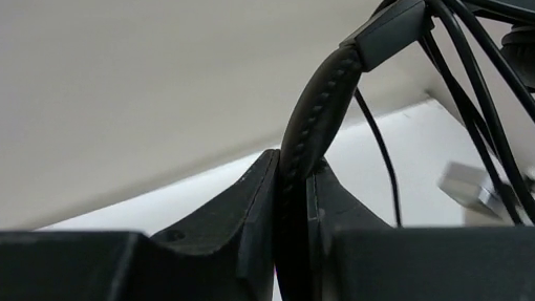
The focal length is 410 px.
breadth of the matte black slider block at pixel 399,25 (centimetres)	1.3
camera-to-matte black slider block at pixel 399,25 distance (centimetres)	11.9
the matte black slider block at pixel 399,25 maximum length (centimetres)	2.4
